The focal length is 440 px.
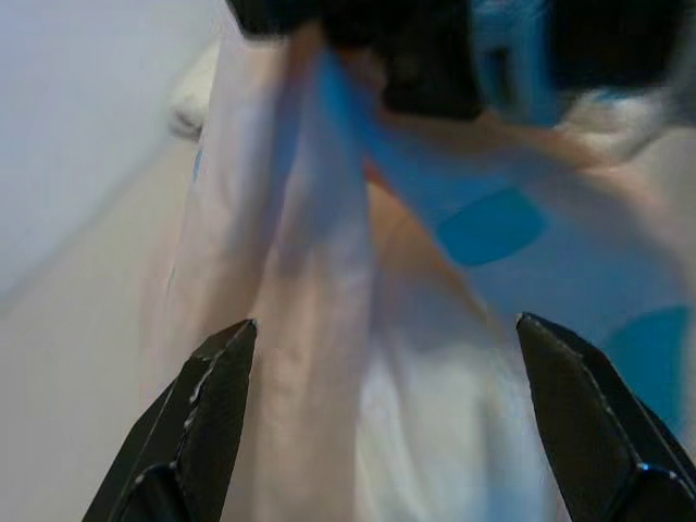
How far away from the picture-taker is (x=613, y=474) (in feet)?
0.234

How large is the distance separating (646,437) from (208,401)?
74 millimetres

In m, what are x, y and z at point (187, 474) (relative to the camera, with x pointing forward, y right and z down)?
(0.071, -0.027, 0.035)

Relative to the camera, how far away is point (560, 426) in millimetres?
90

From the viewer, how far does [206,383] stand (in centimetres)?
8.1

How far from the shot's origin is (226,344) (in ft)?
0.314

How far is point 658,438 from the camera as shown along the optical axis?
7.0 centimetres

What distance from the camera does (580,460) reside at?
0.082m

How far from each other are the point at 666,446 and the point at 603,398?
0.036 ft

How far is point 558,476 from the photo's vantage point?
9.1 cm

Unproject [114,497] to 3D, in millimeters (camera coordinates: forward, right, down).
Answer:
(65, -35, 35)

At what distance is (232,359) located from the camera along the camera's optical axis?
95 millimetres

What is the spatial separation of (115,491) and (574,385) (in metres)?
0.081

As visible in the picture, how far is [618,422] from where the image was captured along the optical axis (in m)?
0.073

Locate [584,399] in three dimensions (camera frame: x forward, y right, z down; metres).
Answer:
(0.081, 0.043, 0.026)
